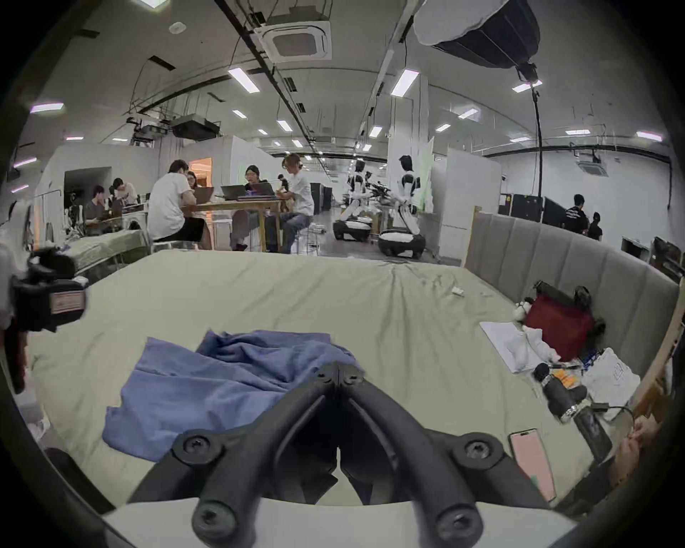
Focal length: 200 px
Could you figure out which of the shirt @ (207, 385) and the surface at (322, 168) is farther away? surface at (322, 168)
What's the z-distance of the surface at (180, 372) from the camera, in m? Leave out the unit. 0.278
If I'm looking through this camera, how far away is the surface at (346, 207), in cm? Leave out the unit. 379.2
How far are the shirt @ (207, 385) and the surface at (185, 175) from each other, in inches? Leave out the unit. 83.5
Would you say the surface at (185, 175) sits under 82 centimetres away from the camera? No
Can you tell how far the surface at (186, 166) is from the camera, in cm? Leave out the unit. 146.1
